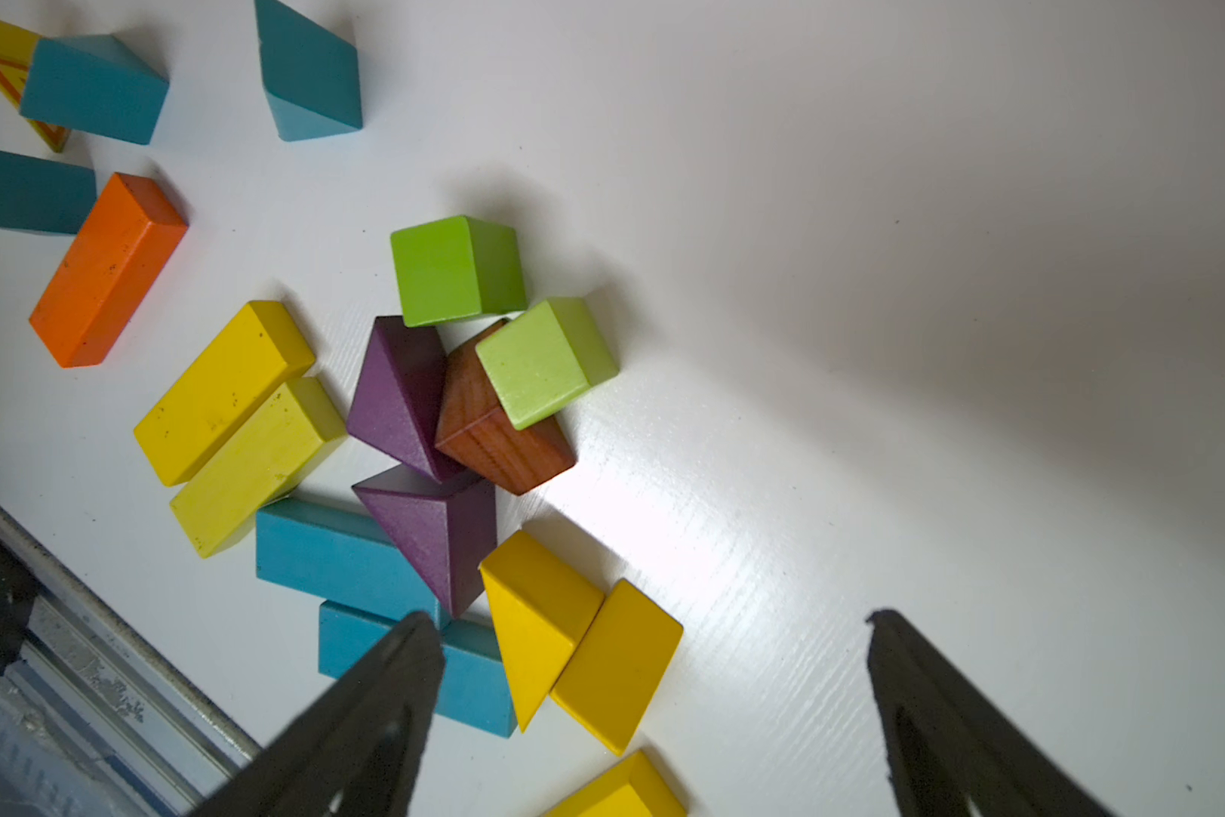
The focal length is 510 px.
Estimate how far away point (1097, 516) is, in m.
0.155
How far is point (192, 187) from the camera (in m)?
0.217
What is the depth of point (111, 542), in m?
0.251
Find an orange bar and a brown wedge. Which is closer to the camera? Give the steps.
Orange bar: at (109, 266), depth ≈ 21.8 cm
Brown wedge: at (504, 449), depth ≈ 17.5 cm
Depths: 17.5 < 21.8
Answer: brown wedge
